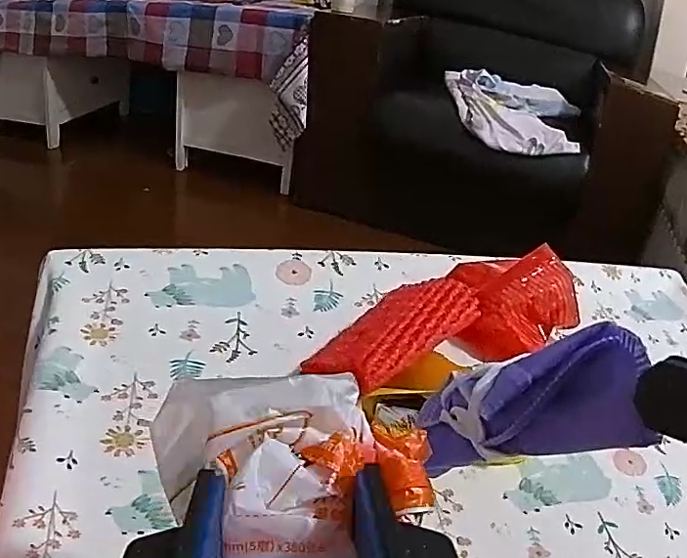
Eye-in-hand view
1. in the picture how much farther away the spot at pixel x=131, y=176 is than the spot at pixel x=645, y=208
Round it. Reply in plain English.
The spot at pixel x=131, y=176 sits 0.4 m further back.
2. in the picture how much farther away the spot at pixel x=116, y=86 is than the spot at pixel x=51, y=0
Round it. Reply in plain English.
The spot at pixel x=116, y=86 sits 0.5 m further back.
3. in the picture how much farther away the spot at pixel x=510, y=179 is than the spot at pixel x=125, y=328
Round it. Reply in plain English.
The spot at pixel x=510, y=179 sits 1.0 m further back.
